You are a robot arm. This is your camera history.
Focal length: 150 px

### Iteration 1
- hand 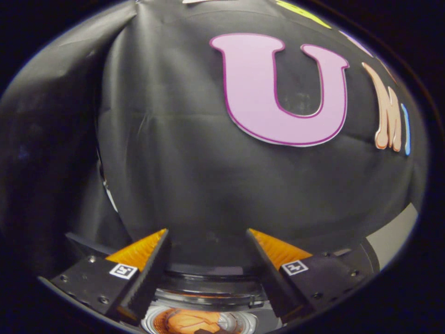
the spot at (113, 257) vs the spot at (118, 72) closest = The spot at (113, 257)
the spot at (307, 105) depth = 26 centimeters
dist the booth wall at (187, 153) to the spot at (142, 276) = 29 centimeters
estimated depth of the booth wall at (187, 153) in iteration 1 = 32 centimeters
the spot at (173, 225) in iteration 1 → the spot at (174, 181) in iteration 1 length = 13 centimeters

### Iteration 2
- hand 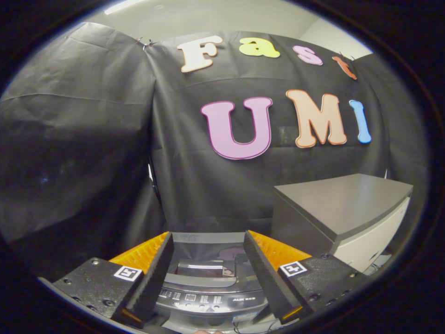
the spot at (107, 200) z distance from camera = 29 centimeters
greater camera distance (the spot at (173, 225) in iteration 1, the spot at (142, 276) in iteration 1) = The spot at (173, 225) in iteration 1
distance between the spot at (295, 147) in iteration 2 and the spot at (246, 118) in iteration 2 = 15 centimeters
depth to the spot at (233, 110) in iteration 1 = 29 centimeters
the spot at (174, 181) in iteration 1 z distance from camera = 33 centimeters
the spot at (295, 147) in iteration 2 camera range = 36 centimeters
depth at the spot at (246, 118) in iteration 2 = 36 centimeters
